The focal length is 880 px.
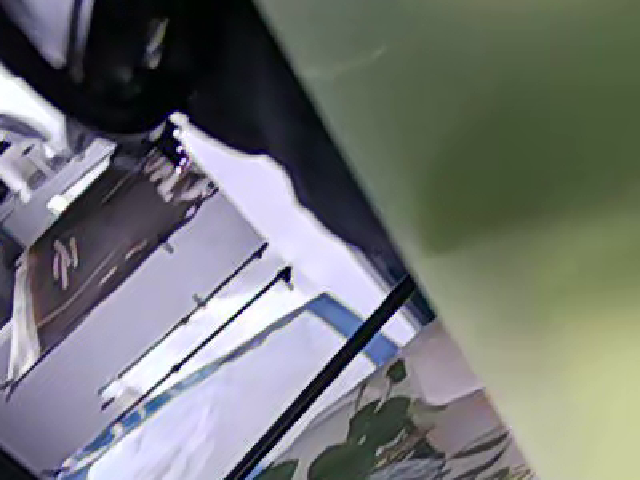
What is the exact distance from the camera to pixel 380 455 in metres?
0.856

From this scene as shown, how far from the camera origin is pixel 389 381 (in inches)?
36.52

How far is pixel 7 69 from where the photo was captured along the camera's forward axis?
0.166 meters

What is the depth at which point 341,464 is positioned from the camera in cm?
87.3

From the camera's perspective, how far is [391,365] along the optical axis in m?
0.944

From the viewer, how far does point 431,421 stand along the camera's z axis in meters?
0.858

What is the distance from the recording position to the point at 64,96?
172mm
